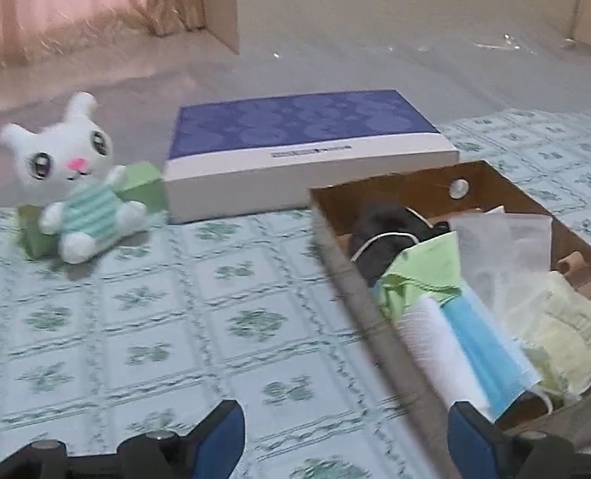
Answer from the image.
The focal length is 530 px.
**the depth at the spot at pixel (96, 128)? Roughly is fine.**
0.56 meters

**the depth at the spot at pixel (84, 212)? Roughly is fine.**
0.54 meters

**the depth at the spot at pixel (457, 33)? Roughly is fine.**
1.49 meters

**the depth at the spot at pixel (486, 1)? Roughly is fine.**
1.50 meters

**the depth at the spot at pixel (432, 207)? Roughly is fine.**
0.58 meters

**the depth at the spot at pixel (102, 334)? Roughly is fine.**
0.46 meters

